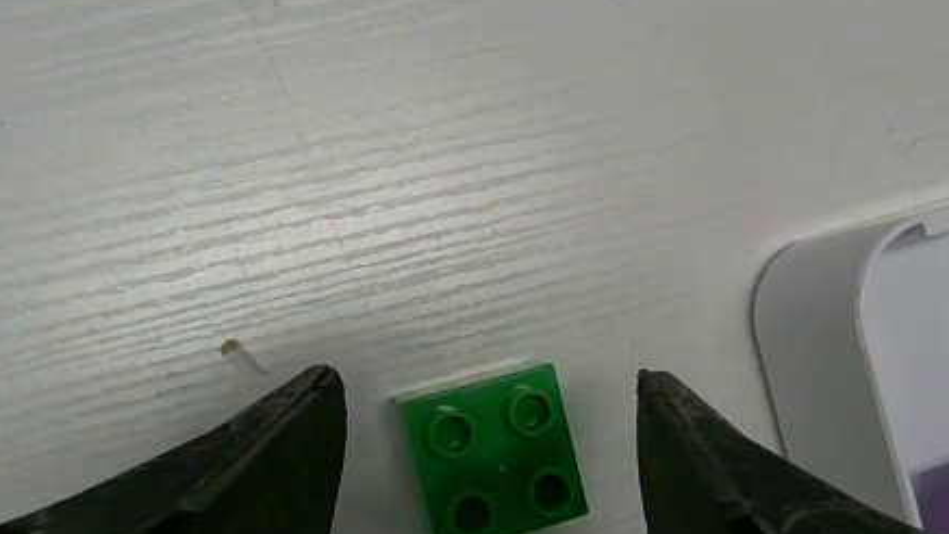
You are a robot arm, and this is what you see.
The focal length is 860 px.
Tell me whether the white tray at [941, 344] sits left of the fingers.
no
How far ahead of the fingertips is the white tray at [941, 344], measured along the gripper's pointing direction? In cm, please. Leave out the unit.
4.2
